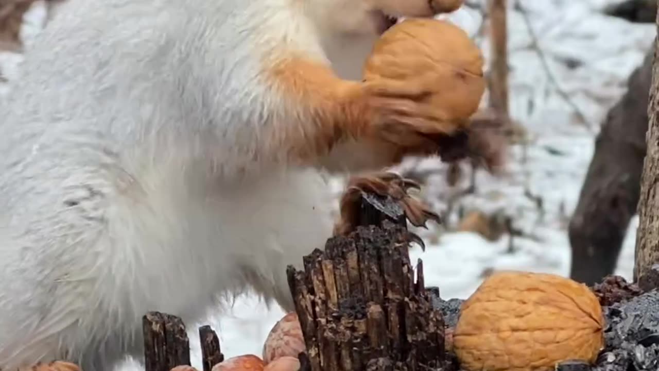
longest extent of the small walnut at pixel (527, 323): 1.6 inches
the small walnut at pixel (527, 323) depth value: 19.4 inches
